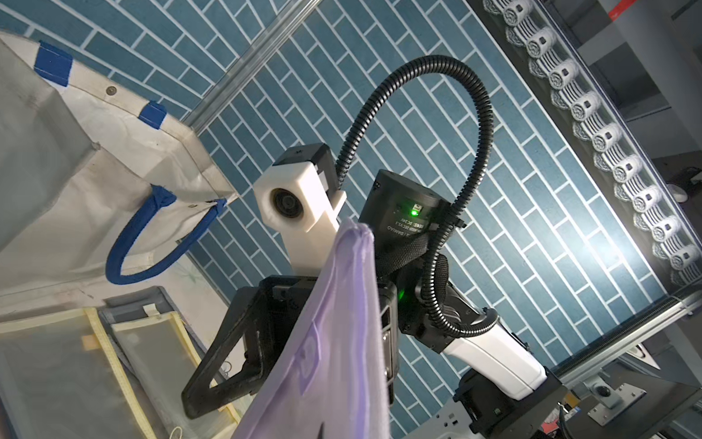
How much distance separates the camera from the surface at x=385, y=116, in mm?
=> around 748 millimetres
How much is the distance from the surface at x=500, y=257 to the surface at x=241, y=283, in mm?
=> around 669 millimetres
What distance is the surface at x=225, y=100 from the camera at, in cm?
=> around 76.3 centimetres
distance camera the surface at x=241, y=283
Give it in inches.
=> around 31.2 inches
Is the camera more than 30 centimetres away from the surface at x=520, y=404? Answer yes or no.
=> yes
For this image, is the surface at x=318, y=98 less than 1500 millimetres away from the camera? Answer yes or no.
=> yes
